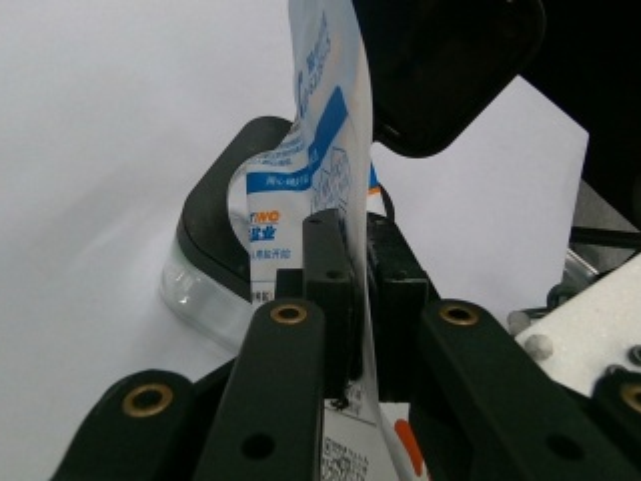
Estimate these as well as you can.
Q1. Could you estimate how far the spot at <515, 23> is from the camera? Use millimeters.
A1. Looking through the camera, the spot at <515, 23> is about 149 mm away.

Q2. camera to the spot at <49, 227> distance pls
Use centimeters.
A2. From where the picture was taken, the spot at <49, 227> is about 20.1 cm away.

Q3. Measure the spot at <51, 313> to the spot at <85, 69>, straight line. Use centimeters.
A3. The spot at <85, 69> lies at a distance from the spot at <51, 313> of about 14.6 cm.

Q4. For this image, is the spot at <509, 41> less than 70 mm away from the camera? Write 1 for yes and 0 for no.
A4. 0

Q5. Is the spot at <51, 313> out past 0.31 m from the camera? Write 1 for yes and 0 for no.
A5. 0

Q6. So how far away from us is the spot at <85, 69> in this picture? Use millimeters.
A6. From the viewpoint of this photo, the spot at <85, 69> is 245 mm away.

